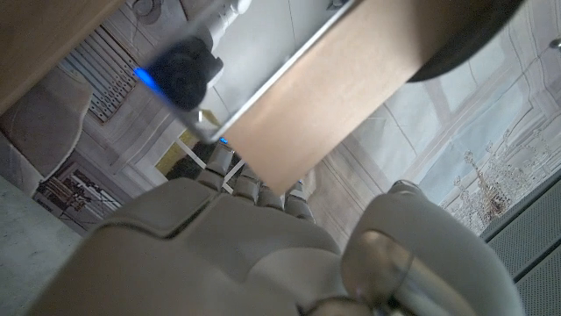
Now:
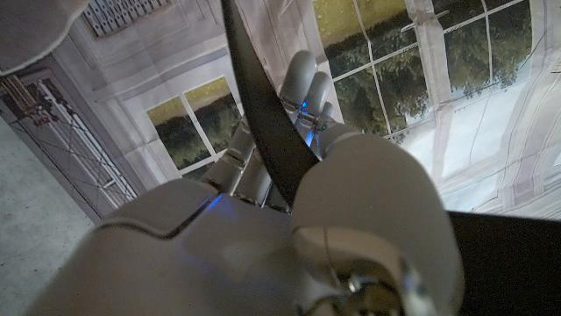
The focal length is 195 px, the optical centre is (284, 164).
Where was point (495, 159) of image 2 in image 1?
[506, 68]
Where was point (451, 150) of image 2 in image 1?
[447, 80]
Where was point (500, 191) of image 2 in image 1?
[533, 99]
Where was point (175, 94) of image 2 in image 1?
[172, 141]
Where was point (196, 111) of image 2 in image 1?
[193, 148]
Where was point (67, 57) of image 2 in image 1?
[86, 147]
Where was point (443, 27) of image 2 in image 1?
out of view
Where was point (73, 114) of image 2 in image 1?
[100, 191]
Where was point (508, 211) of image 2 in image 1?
[556, 118]
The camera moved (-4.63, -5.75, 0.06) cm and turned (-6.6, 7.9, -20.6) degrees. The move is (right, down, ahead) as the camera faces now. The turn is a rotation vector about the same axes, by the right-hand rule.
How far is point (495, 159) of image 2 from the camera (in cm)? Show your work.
Same point in image 1: (506, 68)
Lens distortion: small, but non-square pixels can throw off triangulation
Estimated depth ≈ 46.4 cm
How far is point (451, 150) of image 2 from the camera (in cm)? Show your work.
Same point in image 1: (447, 80)
Lens distortion: small, but non-square pixels can throw off triangulation
Estimated depth ≈ 41.8 cm
